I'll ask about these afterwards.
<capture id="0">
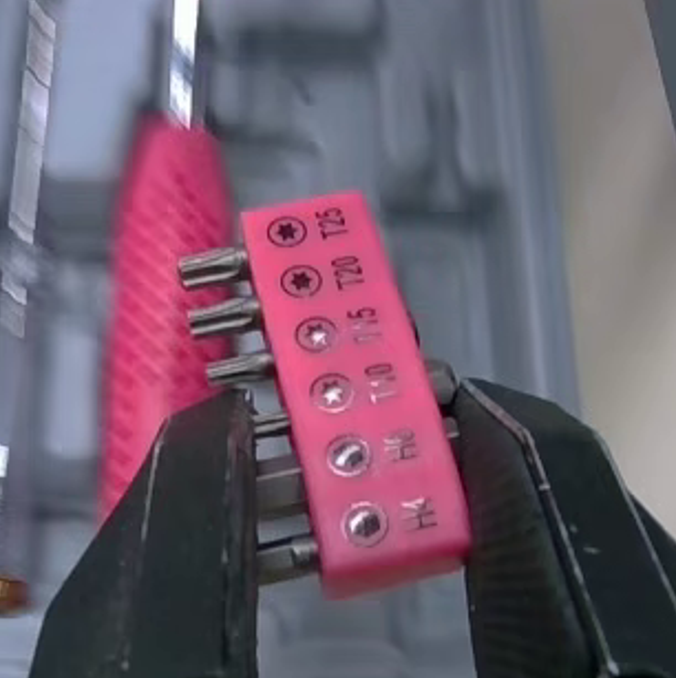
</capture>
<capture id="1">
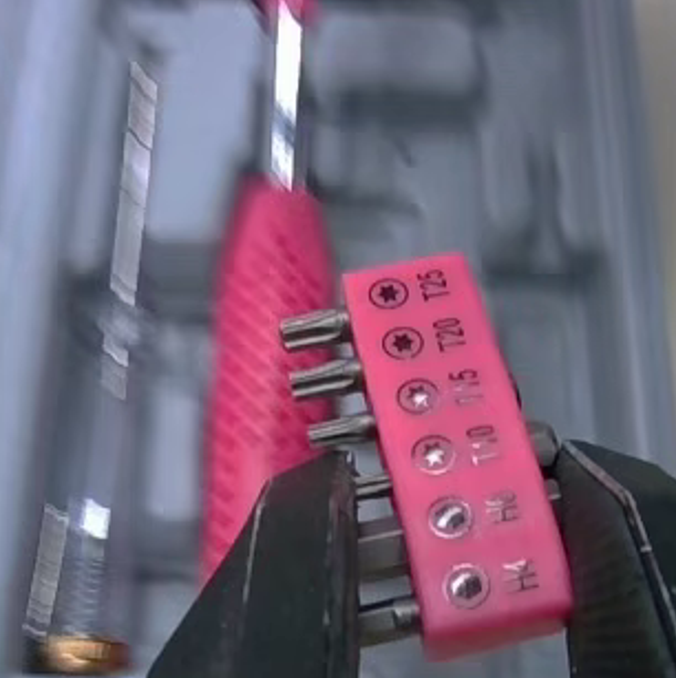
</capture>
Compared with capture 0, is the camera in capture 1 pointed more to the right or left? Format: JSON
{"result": "left"}

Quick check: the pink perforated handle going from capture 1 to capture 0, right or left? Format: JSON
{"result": "left"}

